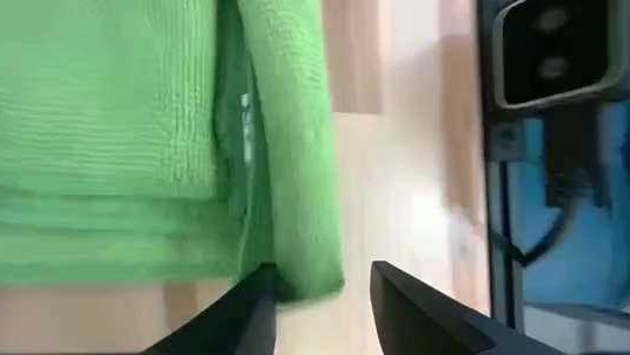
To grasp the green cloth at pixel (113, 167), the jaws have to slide left.
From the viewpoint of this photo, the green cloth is 0.102 metres away.
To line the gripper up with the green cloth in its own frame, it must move 0.032 metres up.
